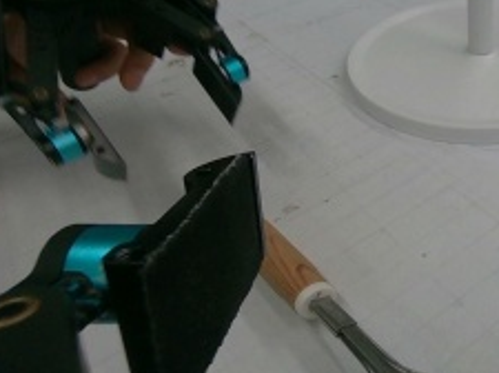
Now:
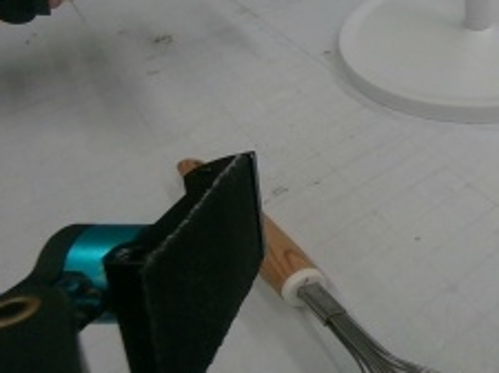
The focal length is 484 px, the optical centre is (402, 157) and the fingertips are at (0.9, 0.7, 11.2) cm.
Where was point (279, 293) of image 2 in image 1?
[291, 306]
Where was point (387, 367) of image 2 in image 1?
out of view
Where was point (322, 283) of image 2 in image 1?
[333, 296]
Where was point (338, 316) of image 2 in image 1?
[349, 328]
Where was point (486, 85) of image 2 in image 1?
[490, 108]
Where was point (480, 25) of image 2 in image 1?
[483, 50]
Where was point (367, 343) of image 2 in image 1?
[377, 353]
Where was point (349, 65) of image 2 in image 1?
[357, 88]
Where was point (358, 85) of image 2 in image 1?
[365, 107]
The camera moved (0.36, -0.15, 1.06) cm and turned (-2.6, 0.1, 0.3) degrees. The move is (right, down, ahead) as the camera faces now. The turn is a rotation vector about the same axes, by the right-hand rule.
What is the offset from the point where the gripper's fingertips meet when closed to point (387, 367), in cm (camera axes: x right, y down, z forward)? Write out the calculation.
Match in image 1: out of view, so can't triangulate
Depth: about 16.9 cm
Right of the camera = (x - centre x) * depth / focal length = (387 - 402) * 16.9 / 484 = -0.5 cm
Down from the camera = (y - centre y) * depth / focal length = (367 - 157) * 16.9 / 484 = 7.3 cm
From the fingertips = (right, down, depth) - fingertips = (-0.5, 7.3, 16.9) - (0.9, 0.7, 11.2) = (-1.4, 6.6, 5.7) cm
Between the fingers? no
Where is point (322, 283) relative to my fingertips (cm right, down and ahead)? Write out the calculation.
Match in image 1: (333, 296)
Lens distortion: small
With the camera's turn undone = (333, 296) rotated by (2.6, -0.1, -0.3) degrees = (334, 273)
Parallax in x = 334 - 322 = 12 px
Pixels from centre = 334 - 402 = -68 px
Depth = (focal length * move right - pixels from centre * move ahead) / parallax = (484 * 0.36 - (-68) * 1.06) / 12 = (174.24 - (-72.08)) / 12 = 246.32 / 12 = 20.5 cm
Right of the camera = (x - centre x) * depth / focal length = (322 - 402) * 20.5 / 484 = -3.4 cm
Down from the camera = (y - centre y) * depth / focal length = (283 - 157) * 20.5 / 484 = 5.3 cm
From the fingertips = (right, down, depth) - fingertips = (-3.4, 5.3, 20.5) - (0.9, 0.7, 11.2) = (-4.3, 4.6, 9.3) cm
Between the fingers? no
